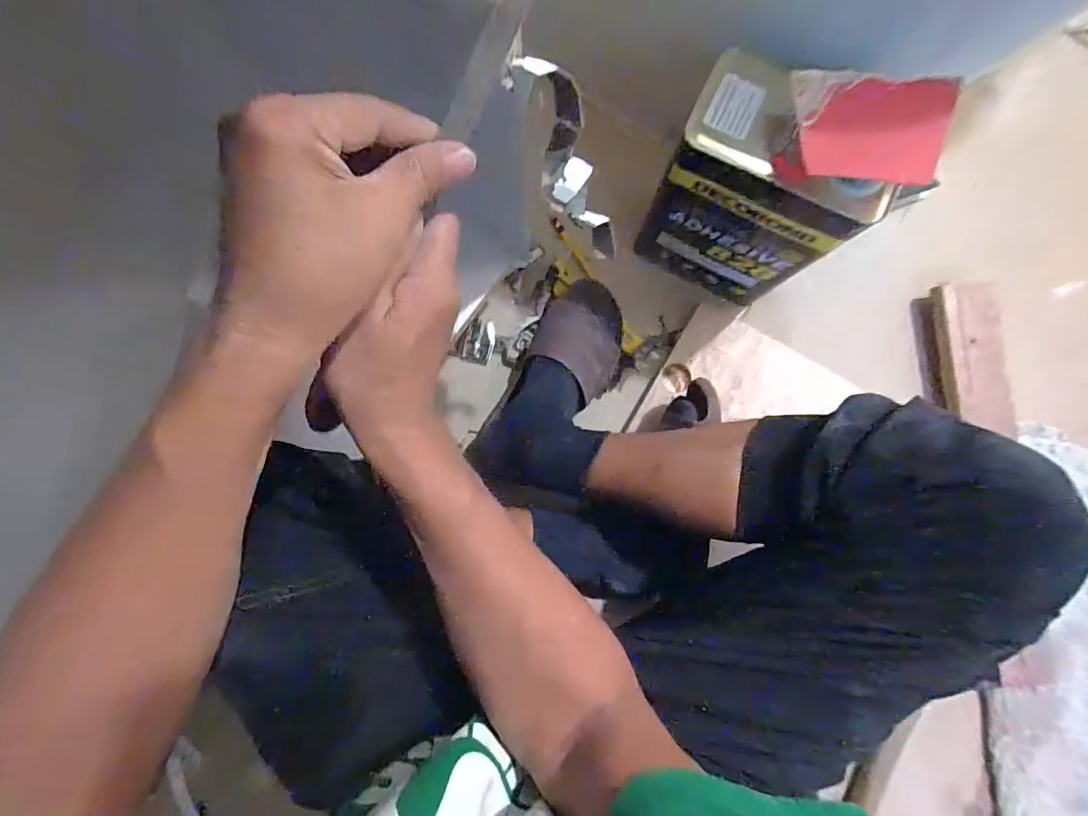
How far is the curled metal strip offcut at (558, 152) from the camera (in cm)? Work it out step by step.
Edge pixels: (548, 61), (596, 257)
Actual size ≈ 12.4 cm
Size in pixels = √((596 - 548)² + (257 - 61)²) = 202 px
Focal length ≈ 500 px
Depth = focal length · actual size / size in pixels = 500 · 12.4 / 202 = 30.7 cm
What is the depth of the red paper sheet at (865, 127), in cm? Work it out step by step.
Edge pixels: (791, 85), (959, 95)
Actual size ≈ 11.6 cm
Size in pixels = √((959 - 791)² + (95 - 85)²) = 168 px
Depth = focal length · actual size / size in pixels = 500 · 11.6 / 168 = 34.5 cm
